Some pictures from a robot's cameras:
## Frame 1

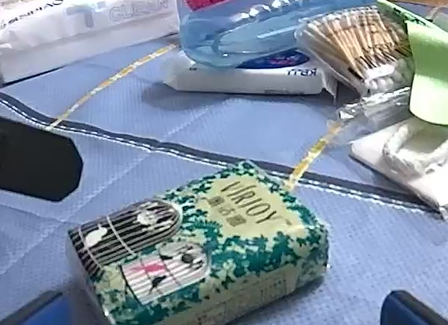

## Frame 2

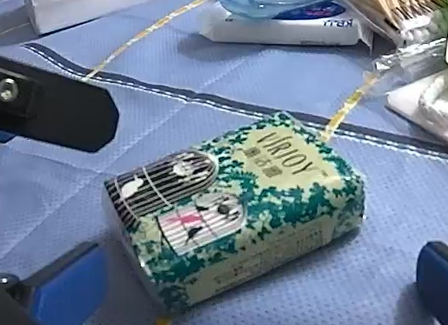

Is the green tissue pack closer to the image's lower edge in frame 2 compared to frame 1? No
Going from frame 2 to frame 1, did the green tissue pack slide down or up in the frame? Down
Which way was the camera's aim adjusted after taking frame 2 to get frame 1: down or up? Up
